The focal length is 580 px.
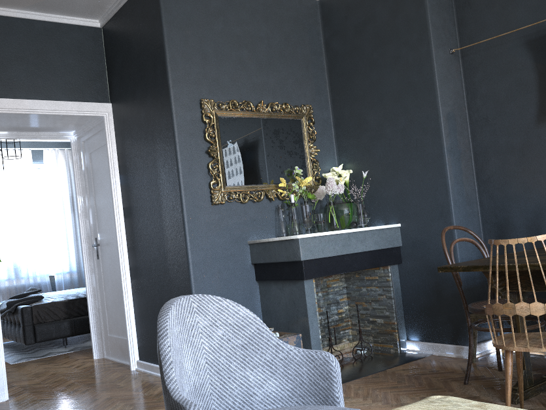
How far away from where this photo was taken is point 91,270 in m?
5.65

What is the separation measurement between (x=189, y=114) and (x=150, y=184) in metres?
0.67

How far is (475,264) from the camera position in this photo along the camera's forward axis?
2.87 metres

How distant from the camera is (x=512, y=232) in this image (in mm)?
3997

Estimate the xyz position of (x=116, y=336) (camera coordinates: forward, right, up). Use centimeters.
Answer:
(533, -145, -122)

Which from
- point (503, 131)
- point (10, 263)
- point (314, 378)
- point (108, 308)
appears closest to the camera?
point (314, 378)

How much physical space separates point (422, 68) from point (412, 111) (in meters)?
0.31

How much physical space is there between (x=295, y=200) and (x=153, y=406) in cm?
190

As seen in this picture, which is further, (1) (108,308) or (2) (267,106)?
(1) (108,308)

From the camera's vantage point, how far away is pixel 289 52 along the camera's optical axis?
4773 millimetres

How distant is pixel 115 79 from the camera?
4889mm

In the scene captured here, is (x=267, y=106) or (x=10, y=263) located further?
(x=10, y=263)

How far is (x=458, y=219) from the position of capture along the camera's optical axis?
4.05 m

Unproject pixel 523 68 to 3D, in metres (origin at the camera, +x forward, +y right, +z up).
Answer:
(3.88, 1.66, 0.90)

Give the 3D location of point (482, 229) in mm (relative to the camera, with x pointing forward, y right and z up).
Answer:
(4190, 1509, -178)

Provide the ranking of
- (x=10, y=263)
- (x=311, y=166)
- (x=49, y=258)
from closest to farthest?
(x=311, y=166) → (x=10, y=263) → (x=49, y=258)

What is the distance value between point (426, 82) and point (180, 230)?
204cm

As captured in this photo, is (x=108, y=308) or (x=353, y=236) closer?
(x=353, y=236)

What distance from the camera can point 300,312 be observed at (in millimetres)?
3944

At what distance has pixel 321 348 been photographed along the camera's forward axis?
12.9 feet

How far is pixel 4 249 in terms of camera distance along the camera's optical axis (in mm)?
8573

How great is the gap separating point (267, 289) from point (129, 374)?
1450 mm

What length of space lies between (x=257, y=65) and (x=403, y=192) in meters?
1.50
